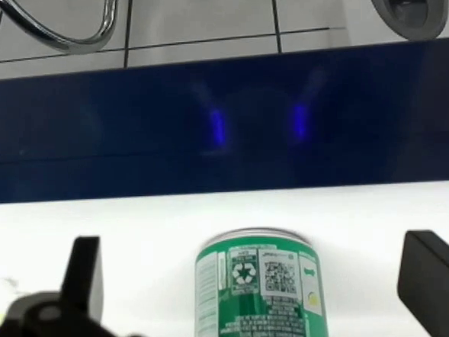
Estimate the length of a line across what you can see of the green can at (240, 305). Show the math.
True span ≈ 5.7 cm
Endpoints: (195, 310), (323, 298)
Span in the image = √((323 - 195)² + (310 - 298)²) = 129 px
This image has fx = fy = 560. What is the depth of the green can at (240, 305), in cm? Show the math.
Distance from the camera = focal length · true span / span in the image = 560 · 5.7 / 129 = 24.7 cm
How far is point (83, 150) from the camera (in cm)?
24.7
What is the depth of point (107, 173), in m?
0.239
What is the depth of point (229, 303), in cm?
24.0
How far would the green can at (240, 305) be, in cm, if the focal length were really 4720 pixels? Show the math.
Distance from the camera = focal length · true span / span in the image = 4720 · 5.7 / 129 = 208.6 cm
